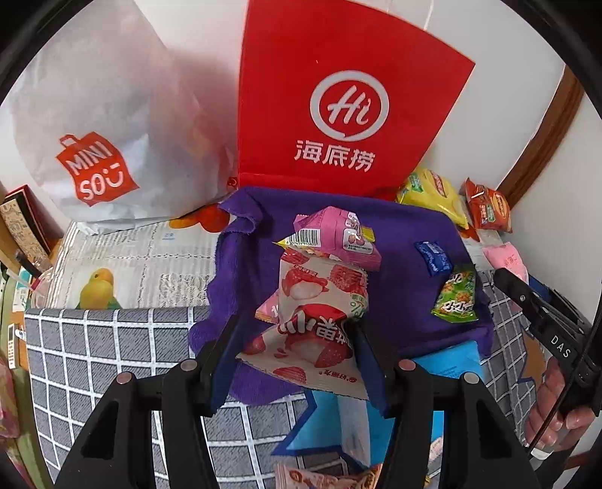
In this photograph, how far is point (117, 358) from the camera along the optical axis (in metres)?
0.163

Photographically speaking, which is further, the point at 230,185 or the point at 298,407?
the point at 230,185

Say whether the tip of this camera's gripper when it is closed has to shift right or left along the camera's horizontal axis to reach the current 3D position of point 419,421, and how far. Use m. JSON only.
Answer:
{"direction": "right", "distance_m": 0.034}

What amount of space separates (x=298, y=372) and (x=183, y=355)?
14.0 cm

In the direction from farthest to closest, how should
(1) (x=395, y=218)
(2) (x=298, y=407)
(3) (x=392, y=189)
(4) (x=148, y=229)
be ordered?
(1) (x=395, y=218) > (3) (x=392, y=189) > (4) (x=148, y=229) > (2) (x=298, y=407)

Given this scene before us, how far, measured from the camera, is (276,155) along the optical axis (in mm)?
243

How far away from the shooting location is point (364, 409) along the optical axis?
14.5 cm

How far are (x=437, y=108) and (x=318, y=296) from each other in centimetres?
24.5

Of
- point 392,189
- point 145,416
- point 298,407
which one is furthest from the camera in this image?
point 392,189

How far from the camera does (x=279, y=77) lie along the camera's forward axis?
16.1 cm

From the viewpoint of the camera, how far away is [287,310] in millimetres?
99

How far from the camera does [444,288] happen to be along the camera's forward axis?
10.07 inches

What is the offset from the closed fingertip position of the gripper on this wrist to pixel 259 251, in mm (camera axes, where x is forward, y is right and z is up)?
(126, -42, 46)

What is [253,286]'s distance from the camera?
0.224m

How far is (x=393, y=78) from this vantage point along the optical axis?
0.516 feet

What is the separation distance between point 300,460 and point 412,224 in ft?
1.102

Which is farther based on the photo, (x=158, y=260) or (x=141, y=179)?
(x=158, y=260)

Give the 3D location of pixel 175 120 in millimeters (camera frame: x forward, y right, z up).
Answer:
(166, -115, 133)

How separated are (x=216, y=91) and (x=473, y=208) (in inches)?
21.29

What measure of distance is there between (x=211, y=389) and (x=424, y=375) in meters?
0.071

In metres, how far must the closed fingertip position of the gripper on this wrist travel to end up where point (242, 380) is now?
0.076

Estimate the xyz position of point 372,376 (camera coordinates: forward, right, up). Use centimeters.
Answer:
(7.5, 2.8, -4.2)

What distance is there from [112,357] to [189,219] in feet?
0.625

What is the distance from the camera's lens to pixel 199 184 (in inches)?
9.68

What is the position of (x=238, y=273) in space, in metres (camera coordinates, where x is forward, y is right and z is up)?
(0.209, -0.054, -0.011)

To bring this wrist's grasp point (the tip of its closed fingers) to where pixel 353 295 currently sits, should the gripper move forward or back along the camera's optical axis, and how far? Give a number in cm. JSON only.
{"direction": "back", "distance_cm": 2.5}

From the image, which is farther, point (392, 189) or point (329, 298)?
point (392, 189)
